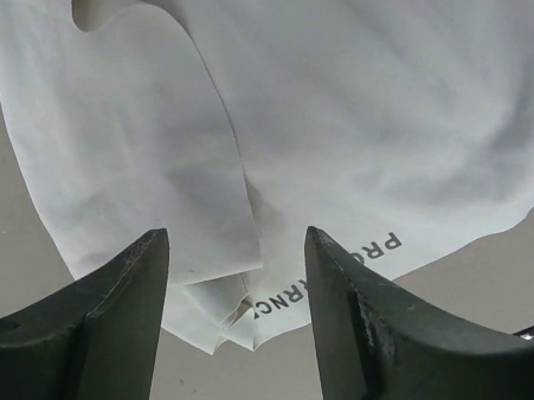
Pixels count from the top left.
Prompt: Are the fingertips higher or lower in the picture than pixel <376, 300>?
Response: In the picture, the fingertips appear higher than pixel <376, 300>.

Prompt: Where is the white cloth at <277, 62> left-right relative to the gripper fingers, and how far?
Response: Should be 0.014 meters to the right.

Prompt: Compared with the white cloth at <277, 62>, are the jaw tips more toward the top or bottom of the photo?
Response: The jaw tips are nearer the bottom of the photo than the white cloth at <277, 62>.

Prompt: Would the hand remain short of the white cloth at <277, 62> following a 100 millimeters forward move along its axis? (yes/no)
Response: No.

